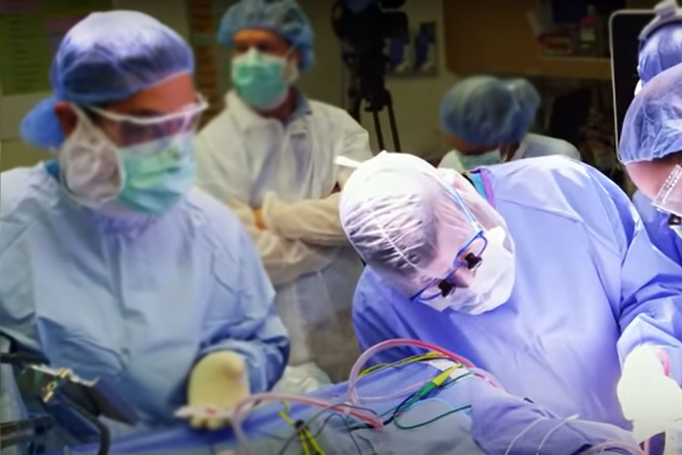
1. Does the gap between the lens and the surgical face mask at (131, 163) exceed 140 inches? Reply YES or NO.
NO
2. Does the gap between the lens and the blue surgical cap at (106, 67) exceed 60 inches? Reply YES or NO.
YES
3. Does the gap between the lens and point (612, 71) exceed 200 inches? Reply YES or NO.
NO
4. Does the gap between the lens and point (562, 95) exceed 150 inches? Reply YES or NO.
NO
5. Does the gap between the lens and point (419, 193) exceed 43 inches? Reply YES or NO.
YES
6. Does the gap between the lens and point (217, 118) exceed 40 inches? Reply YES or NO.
YES
